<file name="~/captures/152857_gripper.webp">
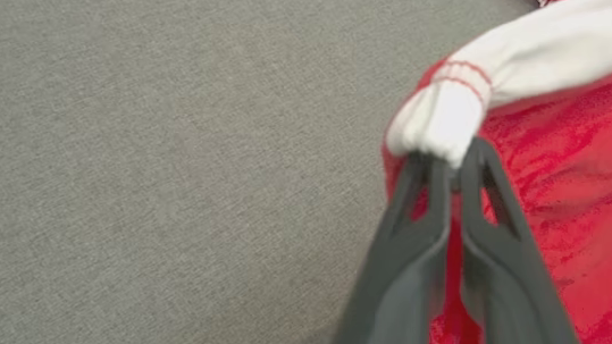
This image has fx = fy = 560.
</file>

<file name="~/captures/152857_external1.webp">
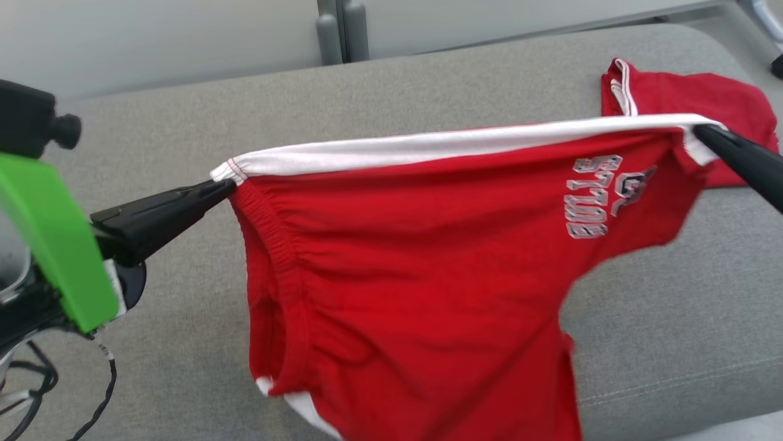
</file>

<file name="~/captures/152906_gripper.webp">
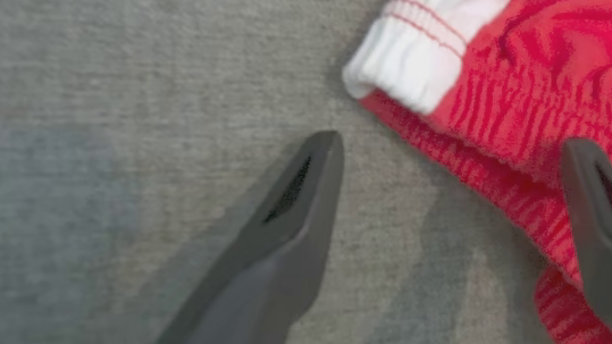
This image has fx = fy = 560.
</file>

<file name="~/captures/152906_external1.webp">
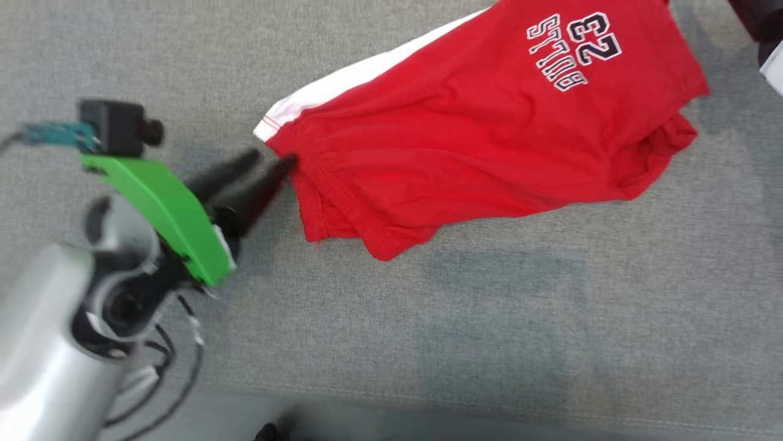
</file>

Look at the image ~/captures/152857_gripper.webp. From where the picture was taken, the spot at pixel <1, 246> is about 32cm away.
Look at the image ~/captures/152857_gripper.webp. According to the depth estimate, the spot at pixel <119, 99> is 37cm from the camera.
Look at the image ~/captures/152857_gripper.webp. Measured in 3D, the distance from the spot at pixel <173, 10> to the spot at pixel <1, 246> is 18cm.
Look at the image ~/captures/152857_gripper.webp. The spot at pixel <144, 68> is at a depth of 38cm.
